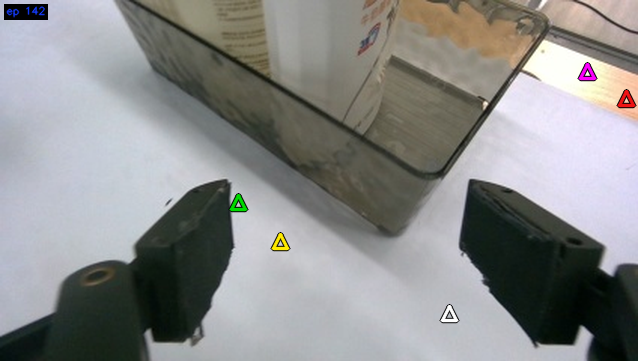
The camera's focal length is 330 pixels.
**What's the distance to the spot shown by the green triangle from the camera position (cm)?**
about 22.0 cm

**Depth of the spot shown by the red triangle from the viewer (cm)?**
about 29.5 cm

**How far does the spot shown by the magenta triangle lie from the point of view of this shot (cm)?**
about 31.5 cm

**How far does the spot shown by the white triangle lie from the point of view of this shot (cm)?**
about 18.6 cm

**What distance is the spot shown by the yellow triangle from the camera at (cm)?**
about 20.7 cm

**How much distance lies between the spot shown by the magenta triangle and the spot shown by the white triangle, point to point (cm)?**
about 29.2 cm

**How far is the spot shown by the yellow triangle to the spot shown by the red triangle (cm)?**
about 33.7 cm

